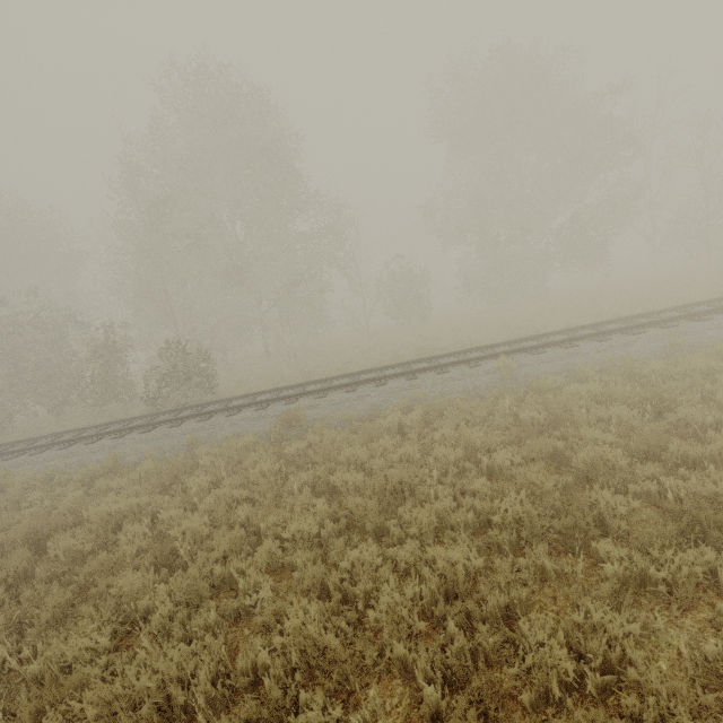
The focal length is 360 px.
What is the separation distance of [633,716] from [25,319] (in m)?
25.4

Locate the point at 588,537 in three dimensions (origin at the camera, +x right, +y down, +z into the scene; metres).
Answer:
(2.71, 2.10, 4.33)

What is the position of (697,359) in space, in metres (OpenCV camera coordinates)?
(7.43, -0.04, 7.99)

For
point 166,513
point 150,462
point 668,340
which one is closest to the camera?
point 166,513

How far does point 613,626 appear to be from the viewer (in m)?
3.02

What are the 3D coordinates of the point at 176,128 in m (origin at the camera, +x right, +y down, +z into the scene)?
(-11.79, -14.89, 23.08)

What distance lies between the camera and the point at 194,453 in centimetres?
1009

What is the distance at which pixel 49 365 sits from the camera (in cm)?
1972

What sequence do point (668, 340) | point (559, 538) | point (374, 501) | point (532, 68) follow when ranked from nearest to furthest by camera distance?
point (559, 538) < point (374, 501) < point (668, 340) < point (532, 68)

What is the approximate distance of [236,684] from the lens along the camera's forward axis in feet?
11.7

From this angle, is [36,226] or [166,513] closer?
[166,513]

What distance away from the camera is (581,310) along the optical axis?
18078 mm

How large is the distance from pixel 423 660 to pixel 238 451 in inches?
278

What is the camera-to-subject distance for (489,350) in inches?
506

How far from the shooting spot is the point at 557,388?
873 cm

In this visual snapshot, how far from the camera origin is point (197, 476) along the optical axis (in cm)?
830

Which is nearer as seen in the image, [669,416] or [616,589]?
[616,589]

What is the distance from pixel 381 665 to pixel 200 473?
632 centimetres

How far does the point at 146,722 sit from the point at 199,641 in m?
0.77

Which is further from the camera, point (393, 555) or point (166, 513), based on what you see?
point (166, 513)

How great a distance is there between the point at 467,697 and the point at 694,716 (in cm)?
153

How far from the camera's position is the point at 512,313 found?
2542 centimetres
